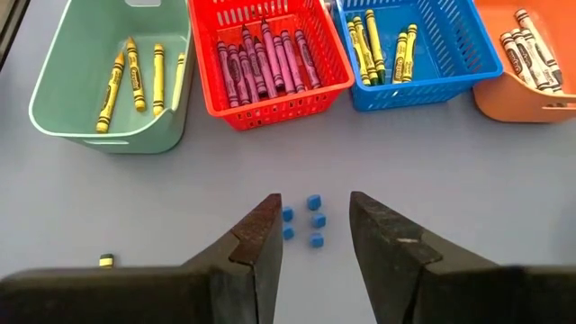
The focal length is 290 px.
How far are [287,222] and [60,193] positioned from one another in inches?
7.87

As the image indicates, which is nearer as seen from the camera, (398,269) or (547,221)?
(398,269)

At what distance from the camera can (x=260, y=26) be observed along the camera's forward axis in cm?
30.9

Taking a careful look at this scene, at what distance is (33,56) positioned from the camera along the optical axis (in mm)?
309

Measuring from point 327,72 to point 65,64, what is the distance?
222 mm

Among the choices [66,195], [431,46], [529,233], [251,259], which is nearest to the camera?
[251,259]

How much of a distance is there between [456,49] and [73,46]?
0.337 meters

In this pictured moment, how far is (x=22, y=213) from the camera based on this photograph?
24.8 cm

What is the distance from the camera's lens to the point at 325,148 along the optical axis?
262mm

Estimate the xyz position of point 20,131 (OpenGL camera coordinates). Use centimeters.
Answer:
(-25.5, 2.9, -27.7)

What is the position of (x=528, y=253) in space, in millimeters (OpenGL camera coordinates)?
(188, -71, -226)

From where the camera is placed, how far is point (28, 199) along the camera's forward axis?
25.3cm

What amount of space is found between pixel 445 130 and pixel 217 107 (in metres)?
0.202

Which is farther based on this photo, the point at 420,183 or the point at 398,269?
the point at 420,183

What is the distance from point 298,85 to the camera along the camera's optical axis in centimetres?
27.5

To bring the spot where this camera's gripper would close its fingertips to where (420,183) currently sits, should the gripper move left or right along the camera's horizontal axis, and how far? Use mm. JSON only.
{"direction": "right", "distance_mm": 102}

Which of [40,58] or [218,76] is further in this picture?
[40,58]

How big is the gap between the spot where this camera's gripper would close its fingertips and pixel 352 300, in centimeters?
14.2

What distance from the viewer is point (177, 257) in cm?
23.2

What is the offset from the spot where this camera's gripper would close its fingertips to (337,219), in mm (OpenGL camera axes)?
(30, -28, -130)

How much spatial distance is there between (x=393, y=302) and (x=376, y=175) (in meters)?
0.188

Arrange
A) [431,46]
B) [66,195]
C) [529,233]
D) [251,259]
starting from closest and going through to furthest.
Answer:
[251,259] < [529,233] < [66,195] < [431,46]

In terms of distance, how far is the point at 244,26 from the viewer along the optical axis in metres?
0.305

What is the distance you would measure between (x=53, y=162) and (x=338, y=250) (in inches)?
10.42

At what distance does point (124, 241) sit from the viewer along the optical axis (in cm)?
23.8

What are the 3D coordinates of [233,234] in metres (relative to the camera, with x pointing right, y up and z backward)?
(-0.014, -0.018, -0.074)

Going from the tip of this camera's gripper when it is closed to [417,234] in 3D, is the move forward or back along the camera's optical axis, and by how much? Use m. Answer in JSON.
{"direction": "back", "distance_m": 0.038}
